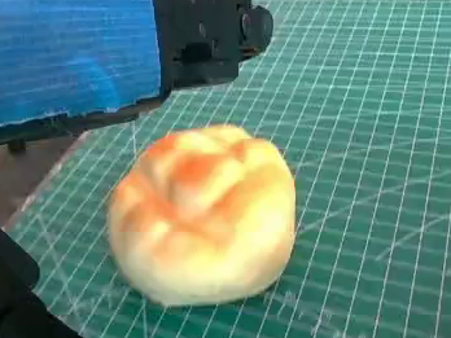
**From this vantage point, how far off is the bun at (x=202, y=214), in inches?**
About 7.3 in

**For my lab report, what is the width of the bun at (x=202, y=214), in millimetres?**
About 75 mm

